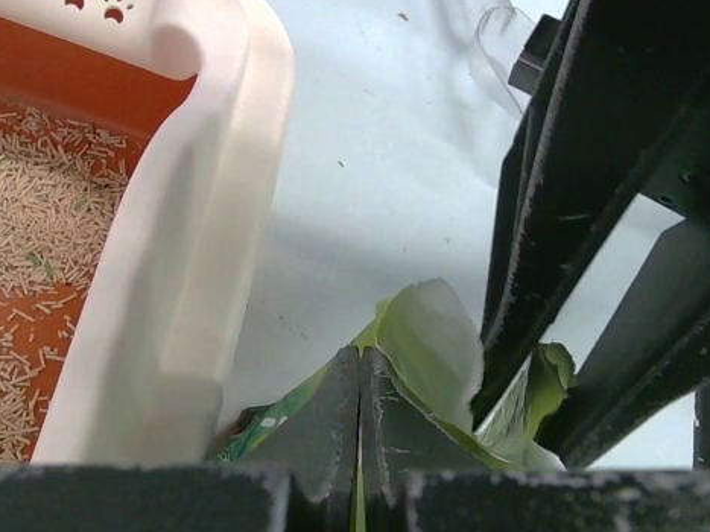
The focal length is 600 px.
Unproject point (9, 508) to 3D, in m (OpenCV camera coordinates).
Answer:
(-0.020, 0.014, 0.033)

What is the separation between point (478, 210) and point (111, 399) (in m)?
0.311

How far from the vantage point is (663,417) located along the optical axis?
402 mm

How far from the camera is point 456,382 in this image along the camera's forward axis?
130 mm

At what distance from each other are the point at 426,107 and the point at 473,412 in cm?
33.6

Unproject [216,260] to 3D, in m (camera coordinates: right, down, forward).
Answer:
(-0.052, -0.002, 0.225)

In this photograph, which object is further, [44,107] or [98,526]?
[44,107]

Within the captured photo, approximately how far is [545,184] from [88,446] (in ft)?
0.398

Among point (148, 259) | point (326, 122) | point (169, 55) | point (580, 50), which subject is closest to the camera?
point (580, 50)

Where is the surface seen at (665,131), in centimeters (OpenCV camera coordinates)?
(5.0, -2.2, 9.5)

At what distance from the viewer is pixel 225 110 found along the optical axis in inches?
9.10

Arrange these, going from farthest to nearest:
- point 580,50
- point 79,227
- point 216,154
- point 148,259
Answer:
point 79,227, point 216,154, point 148,259, point 580,50

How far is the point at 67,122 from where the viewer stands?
0.341 meters

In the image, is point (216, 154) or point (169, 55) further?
point (169, 55)

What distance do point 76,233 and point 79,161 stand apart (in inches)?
1.71

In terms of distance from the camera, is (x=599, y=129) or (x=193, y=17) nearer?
(x=599, y=129)

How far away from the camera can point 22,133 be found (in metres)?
0.331

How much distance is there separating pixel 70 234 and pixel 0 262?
0.117ft

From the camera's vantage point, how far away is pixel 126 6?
0.257 meters

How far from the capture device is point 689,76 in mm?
89

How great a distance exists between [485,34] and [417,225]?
0.188 m

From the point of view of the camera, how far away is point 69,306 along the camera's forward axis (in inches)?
12.06

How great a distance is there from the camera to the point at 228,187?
23.5 centimetres
